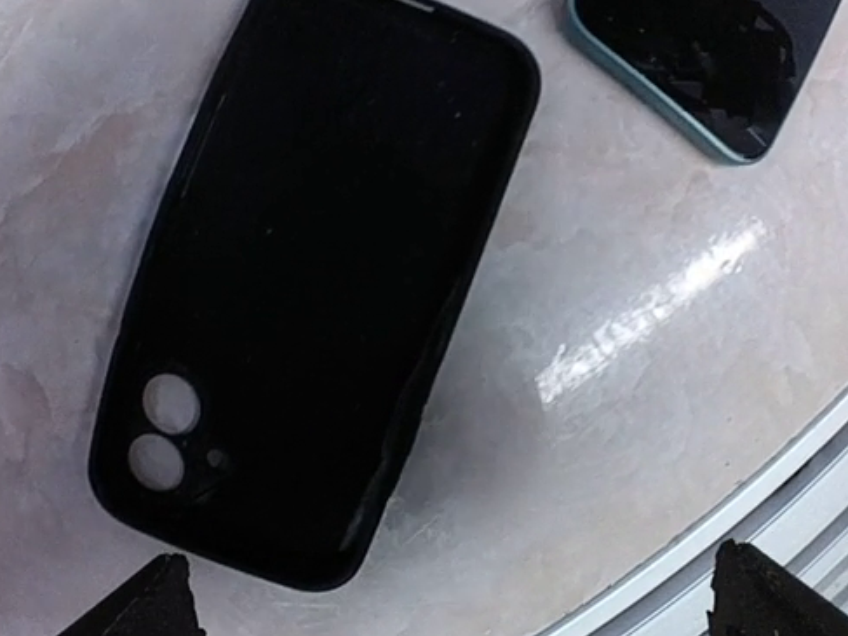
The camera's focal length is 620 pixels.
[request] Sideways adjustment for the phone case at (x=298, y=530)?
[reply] My estimate is 4.0 cm left.
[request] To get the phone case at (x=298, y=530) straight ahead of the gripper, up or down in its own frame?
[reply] Go down.
